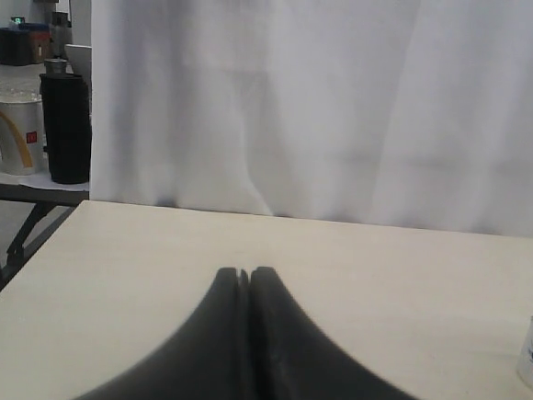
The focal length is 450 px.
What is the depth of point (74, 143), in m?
0.793
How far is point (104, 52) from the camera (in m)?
0.609
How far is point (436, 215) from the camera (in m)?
0.717
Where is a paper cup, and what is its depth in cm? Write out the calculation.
Position in the image: (17, 114)
Edges: (13, 94), (21, 175)
Size in the image = √((21 - 13)² + (175 - 94)²) = 81 px
Physical size ≈ 13.9 cm
Depth = focal length · physical size / size in the image = 450 · 13.9 / 81 = 77.2 cm
